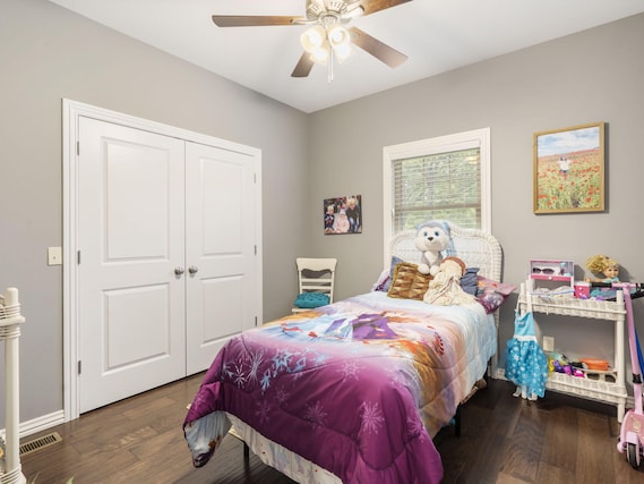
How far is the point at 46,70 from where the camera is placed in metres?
2.36

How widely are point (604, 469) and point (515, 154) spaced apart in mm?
2236

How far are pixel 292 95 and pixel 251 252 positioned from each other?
5.71 ft

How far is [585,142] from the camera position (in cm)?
260

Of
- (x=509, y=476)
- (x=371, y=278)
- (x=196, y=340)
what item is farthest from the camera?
(x=371, y=278)

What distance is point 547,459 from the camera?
185 centimetres

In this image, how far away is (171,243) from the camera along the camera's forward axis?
3012 mm

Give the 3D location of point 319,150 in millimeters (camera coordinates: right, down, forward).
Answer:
(-24, -1115, 4292)

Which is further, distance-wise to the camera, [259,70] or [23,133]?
[259,70]

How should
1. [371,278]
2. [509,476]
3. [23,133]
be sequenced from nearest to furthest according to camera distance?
[509,476] < [23,133] < [371,278]

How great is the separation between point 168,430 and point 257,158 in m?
2.55

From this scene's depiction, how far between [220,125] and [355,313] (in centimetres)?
225

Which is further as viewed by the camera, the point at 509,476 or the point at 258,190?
the point at 258,190

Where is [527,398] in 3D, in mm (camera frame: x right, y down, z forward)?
(1517, 1148, 2552)

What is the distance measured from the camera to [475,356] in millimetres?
2249

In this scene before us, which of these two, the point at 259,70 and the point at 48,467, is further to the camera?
the point at 259,70

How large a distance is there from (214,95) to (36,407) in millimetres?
2746

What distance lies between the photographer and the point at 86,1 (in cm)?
237

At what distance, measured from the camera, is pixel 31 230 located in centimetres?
230

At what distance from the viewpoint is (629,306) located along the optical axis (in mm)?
2119

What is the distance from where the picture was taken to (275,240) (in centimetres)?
395

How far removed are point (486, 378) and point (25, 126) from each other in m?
3.82

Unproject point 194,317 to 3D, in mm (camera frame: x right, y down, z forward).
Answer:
(-1137, 675, 3186)
